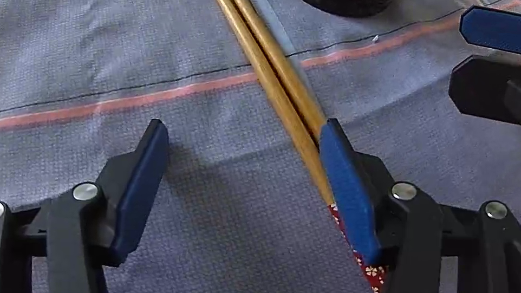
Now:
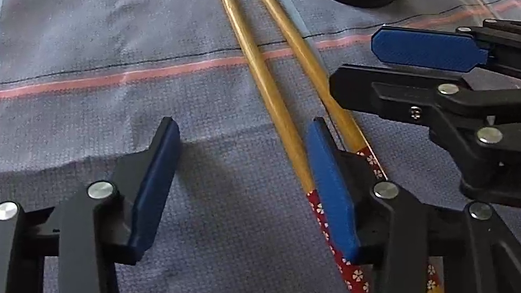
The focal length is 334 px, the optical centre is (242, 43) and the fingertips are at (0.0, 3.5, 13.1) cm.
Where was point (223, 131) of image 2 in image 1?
[200, 163]
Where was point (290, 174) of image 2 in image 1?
[272, 207]
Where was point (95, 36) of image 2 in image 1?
[68, 62]
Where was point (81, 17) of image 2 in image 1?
[55, 41]
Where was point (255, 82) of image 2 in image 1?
[235, 107]
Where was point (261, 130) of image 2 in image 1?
[241, 161]
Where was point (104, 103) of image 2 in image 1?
[78, 135]
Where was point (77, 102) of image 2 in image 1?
[52, 135]
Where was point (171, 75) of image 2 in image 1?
[146, 103]
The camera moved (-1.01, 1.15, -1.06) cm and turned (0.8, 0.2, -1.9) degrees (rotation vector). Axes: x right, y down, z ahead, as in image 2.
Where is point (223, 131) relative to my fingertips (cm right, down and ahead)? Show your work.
Match in image 1: (200, 163)
Lens distortion: too large to triangulate
Depth by eye: about 12.9 cm
Right of the camera = (x - centre x) * depth / focal length = (223 - 242) * 12.9 / 334 = -0.7 cm
Down from the camera = (y - centre y) * depth / focal length = (131 - 43) * 12.9 / 334 = 3.4 cm
Offset = (right, down, depth) - fingertips = (-0.7, 3.4, 12.9) - (0.0, 3.5, 13.1) = (-0.7, -0.1, -0.2) cm
Between the fingers? yes
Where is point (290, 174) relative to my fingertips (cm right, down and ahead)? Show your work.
Match in image 1: (272, 207)
Lens distortion: too large to triangulate
Depth by eye: about 12.0 cm
Right of the camera: about 1.8 cm
Down from the camera: about 5.0 cm
Offset = (right, down, depth) - fingertips = (1.8, 5.0, 12.0) - (0.0, 3.5, 13.1) = (1.8, 1.5, -1.1) cm
Between the fingers? maybe
